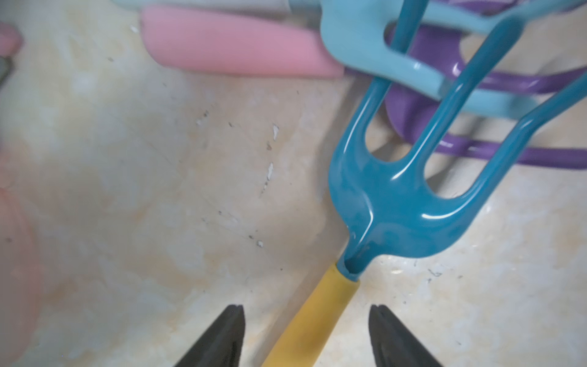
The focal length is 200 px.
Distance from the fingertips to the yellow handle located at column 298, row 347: 0.025 metres.
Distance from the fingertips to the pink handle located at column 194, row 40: 0.125 metres.
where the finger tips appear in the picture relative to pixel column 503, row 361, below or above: Above.
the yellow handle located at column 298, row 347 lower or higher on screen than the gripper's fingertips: Lower.
